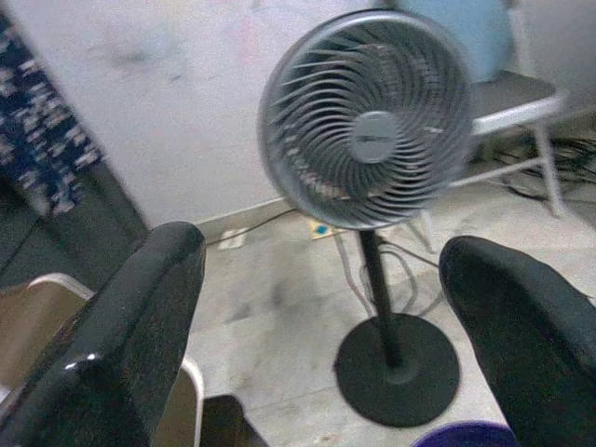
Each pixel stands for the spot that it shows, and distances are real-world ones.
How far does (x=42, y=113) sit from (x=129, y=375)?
1.097 metres

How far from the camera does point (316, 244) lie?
1.320 meters

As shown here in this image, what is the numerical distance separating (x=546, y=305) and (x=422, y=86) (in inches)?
16.51

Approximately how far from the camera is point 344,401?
0.886 m

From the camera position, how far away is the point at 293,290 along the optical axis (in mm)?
1187

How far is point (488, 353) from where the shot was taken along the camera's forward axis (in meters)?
0.083

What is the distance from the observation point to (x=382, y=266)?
720 millimetres

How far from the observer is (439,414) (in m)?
0.808

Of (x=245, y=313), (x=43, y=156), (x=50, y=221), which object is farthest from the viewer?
(x=245, y=313)

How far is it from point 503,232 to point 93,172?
127.9cm

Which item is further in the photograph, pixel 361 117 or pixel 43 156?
pixel 43 156

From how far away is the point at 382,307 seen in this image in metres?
0.774

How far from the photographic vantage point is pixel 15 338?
0.939 ft

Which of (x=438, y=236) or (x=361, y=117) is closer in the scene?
(x=361, y=117)

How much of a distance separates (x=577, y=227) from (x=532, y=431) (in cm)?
126.7

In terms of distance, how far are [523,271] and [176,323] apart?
0.072 meters

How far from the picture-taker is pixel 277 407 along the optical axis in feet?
2.996

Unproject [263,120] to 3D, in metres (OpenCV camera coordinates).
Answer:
(-0.043, -0.119, 0.431)

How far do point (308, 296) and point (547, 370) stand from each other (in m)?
1.104

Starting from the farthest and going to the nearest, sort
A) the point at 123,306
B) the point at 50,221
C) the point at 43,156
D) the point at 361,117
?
the point at 50,221, the point at 43,156, the point at 361,117, the point at 123,306

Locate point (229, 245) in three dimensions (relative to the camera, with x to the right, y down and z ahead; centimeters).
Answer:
(-26.7, 7.6, 142.7)

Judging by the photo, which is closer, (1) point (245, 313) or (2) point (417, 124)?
(2) point (417, 124)

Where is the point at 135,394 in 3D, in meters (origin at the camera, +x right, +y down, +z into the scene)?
(-0.028, 0.028, 0.063)
